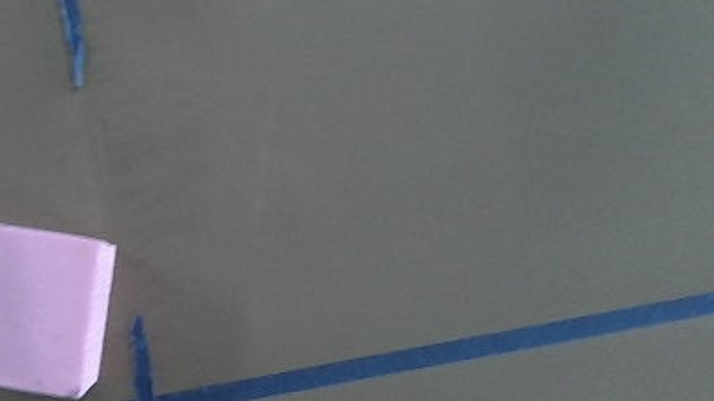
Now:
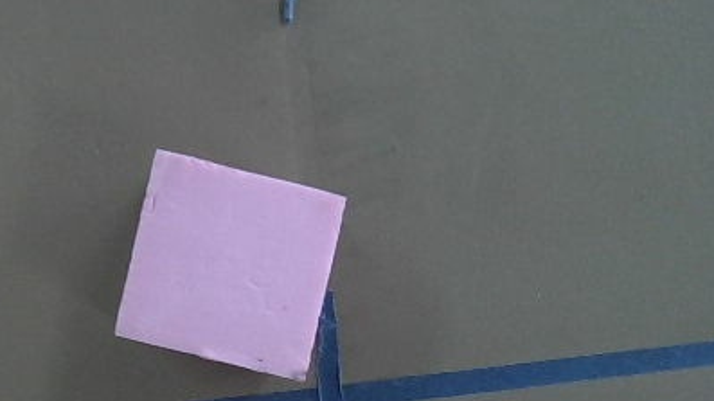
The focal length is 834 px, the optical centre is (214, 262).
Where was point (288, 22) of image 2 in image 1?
[78, 89]
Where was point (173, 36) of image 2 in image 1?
out of view
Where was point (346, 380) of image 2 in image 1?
[159, 392]
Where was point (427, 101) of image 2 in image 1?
[210, 142]
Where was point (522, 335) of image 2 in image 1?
[313, 340]
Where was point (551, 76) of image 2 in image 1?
[319, 109]
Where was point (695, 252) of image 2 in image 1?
[466, 253]
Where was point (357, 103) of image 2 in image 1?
[147, 149]
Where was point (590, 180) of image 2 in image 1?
[363, 198]
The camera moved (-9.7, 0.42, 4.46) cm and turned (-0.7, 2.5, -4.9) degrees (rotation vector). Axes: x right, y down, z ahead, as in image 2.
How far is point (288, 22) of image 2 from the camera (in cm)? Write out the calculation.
In image 1: (78, 89)
Lens distortion: small
Corrected for the turn = (78, 89) rotated by (0.7, -2.5, 4.9) degrees = (56, 64)
Disparity in x = 56 − 288 = -232 px
Pixels from centre = 56 − 214 = -158 px
Depth = (focal length × move right − pixels from centre × move ahead) / disparity = (834 × (-9.7) − (-158) × 4.46) / (-232) = (-8089.8 − (-704.68)) / (-232) = -7385.12 / (-232) = 31.8 cm
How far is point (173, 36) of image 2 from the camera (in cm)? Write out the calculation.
In image 1: out of view, so can't triangulate
Depth ≈ 32.1 cm
